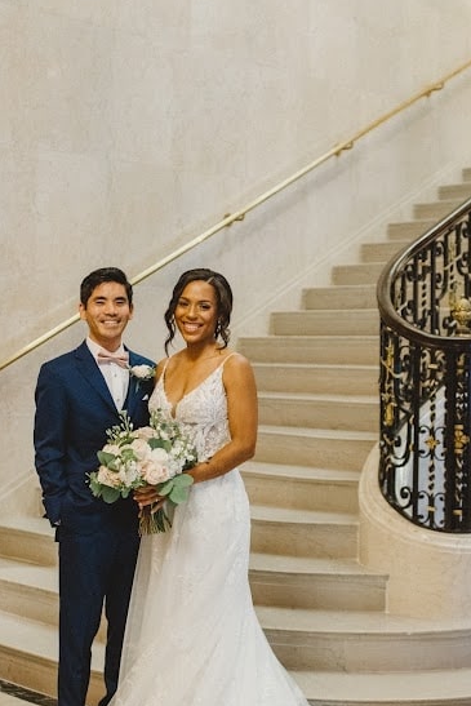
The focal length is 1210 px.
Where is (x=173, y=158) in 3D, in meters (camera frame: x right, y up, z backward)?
(-0.42, 1.31, -8.19)

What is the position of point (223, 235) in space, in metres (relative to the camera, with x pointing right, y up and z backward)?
(-0.08, 0.82, -8.55)

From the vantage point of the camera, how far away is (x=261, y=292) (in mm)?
8838

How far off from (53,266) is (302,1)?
10.2ft

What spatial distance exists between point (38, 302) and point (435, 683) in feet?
11.6

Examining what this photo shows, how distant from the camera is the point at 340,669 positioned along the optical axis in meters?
5.25

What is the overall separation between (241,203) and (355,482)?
2.96 meters

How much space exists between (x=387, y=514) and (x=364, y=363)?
2271mm

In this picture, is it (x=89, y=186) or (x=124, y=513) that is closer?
(x=124, y=513)

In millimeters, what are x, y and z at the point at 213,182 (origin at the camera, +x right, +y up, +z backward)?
(-154, 1184, -8468)

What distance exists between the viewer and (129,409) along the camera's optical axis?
4.60 m

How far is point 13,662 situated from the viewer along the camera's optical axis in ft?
19.0

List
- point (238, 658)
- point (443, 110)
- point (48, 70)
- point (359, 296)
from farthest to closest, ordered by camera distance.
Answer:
point (443, 110) → point (359, 296) → point (48, 70) → point (238, 658)

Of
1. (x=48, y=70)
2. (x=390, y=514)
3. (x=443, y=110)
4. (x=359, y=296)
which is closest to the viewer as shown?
(x=390, y=514)

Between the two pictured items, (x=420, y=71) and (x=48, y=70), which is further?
(x=420, y=71)

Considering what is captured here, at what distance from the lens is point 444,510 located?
18.8 ft

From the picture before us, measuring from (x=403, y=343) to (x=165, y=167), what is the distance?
2.41m

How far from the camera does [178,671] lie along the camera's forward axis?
4261 millimetres

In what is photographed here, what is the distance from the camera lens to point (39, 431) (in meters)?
4.55

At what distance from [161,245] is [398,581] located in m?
3.30

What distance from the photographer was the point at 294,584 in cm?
567

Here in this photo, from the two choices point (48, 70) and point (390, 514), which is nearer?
point (390, 514)

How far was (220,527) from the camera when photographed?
4401mm
